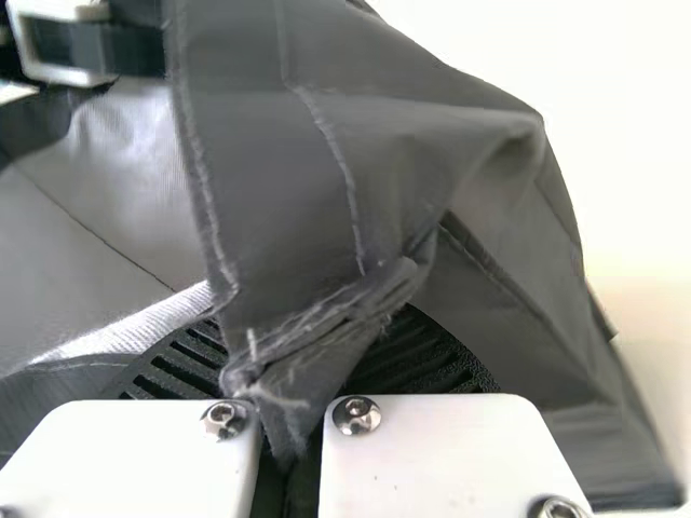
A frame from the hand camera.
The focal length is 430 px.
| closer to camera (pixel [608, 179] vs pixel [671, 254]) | pixel [671, 254] |
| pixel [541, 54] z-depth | 41.8 cm |
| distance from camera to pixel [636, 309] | 36.9 cm |
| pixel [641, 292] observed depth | 37.4 cm |
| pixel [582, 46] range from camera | 38.8 cm |
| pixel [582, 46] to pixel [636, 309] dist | 24.4 cm |
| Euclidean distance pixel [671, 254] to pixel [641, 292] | 4.6 cm |
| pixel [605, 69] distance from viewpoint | 39.5 cm |
